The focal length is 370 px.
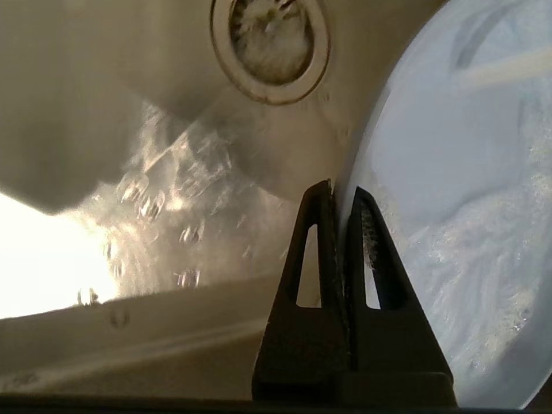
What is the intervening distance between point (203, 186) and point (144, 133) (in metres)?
0.054

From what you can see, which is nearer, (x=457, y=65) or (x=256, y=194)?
(x=457, y=65)

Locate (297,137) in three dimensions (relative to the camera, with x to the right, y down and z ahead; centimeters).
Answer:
(1.8, -5.6, 29.9)

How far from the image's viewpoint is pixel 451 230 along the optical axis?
16.1 cm

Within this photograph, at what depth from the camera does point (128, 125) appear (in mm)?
258

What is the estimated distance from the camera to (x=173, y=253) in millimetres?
278

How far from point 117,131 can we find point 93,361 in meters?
0.159

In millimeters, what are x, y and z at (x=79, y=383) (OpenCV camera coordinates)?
(-134, 120, 259)

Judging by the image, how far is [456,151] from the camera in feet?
0.499

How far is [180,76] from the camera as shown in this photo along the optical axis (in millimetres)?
266

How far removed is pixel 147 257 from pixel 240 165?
0.311 feet

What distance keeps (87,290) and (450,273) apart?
0.229 m

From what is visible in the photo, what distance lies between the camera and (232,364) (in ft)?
0.925

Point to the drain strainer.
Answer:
(271, 46)

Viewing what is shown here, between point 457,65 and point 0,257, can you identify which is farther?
point 0,257

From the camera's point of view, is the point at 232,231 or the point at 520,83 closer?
the point at 520,83

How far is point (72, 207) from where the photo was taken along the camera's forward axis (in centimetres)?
24.8

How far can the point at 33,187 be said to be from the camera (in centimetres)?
23.8
